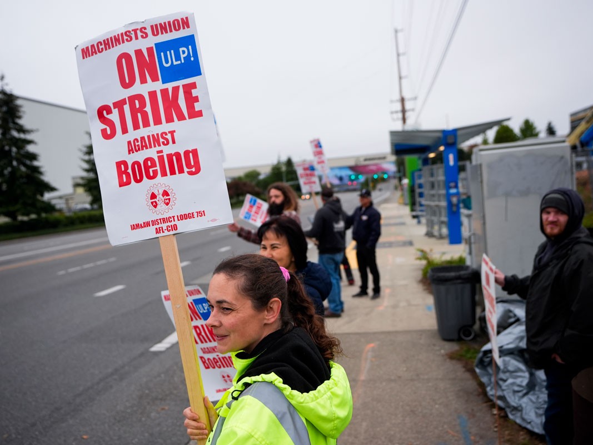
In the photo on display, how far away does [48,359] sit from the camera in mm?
5818

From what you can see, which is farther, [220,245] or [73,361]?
[220,245]

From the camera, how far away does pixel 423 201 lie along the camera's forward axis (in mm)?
14964

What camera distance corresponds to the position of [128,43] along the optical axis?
2.00 m

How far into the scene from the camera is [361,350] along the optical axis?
5341 mm

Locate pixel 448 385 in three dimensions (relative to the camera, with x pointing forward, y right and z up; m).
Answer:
(4.28, 1.45, -1.55)

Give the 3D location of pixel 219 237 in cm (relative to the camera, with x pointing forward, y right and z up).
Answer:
(2053, -352, -67)

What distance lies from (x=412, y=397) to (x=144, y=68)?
140 inches

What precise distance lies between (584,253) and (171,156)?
239 cm

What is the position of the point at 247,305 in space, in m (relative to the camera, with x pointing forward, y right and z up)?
(1.64, -0.18, -0.30)

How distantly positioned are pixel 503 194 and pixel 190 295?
411 centimetres

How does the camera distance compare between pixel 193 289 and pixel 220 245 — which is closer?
pixel 193 289

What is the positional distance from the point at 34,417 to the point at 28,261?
43.2 feet

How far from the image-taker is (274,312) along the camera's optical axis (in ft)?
5.60

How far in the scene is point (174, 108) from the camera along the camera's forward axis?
2.00 m

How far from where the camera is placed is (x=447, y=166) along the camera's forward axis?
11.7m

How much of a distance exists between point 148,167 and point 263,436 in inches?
50.7

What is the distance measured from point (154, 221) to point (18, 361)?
510 centimetres

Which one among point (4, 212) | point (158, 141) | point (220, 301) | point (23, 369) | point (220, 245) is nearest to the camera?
point (220, 301)

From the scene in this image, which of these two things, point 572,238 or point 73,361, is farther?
point 73,361

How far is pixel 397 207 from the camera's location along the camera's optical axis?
33.7m

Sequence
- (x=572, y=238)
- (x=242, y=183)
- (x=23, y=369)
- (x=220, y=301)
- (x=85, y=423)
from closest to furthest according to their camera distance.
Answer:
(x=220, y=301) → (x=572, y=238) → (x=85, y=423) → (x=23, y=369) → (x=242, y=183)

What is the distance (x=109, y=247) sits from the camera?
18.4 m
